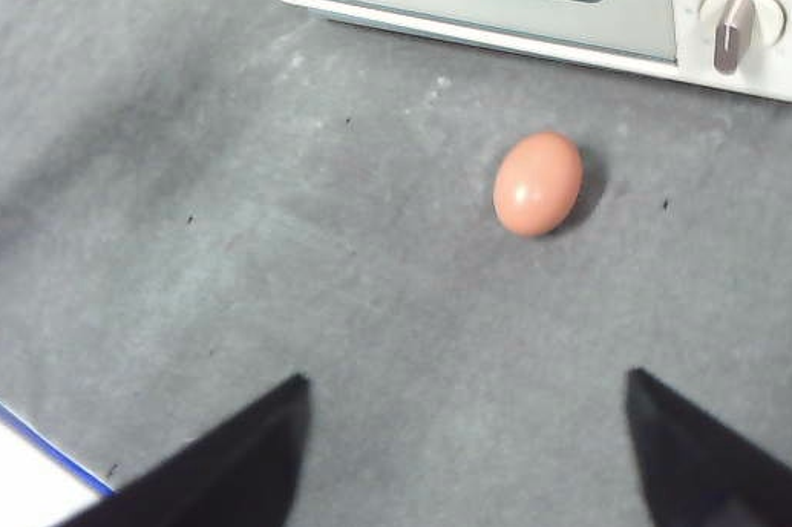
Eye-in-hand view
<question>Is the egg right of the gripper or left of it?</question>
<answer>Right</answer>
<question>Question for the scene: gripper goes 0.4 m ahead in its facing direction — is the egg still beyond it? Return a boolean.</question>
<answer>False</answer>
